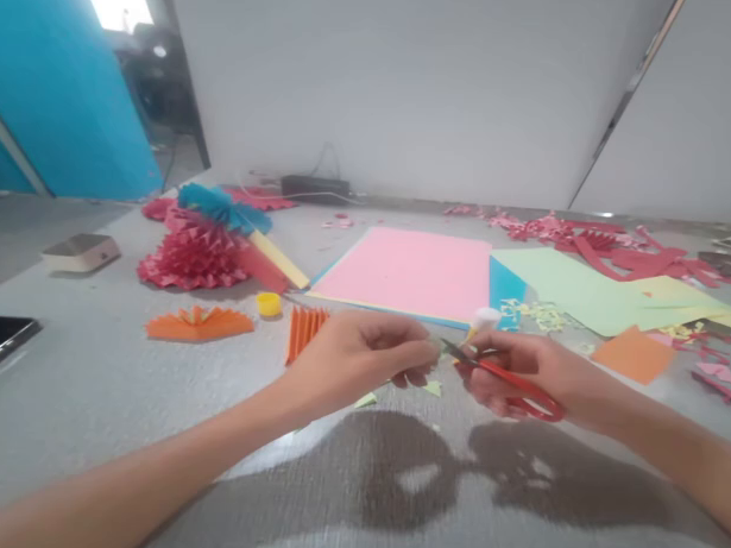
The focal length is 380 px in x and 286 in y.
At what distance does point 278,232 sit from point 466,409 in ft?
1.692

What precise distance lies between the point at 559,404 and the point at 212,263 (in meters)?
0.448

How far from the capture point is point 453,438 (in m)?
0.279

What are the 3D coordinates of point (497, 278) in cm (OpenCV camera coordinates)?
(20.3, 0.9, 57.2)

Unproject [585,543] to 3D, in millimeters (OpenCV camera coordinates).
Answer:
(144, 234, 196)

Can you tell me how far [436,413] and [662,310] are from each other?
15.46 inches

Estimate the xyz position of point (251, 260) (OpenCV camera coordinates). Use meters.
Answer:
(-0.142, -0.019, 0.506)

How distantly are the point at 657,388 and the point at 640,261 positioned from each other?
42.5 centimetres

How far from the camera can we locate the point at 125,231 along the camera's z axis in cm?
67.7

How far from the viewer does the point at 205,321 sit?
412mm

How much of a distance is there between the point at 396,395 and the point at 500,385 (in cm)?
13.3

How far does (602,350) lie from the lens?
1.323 feet

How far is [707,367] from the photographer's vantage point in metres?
0.381

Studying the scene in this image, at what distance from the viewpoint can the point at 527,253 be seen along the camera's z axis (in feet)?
2.210

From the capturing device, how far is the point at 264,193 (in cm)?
89.9

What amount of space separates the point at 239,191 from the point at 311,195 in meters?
0.149

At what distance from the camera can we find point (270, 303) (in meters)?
0.441

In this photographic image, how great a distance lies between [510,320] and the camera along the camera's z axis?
17.83 inches
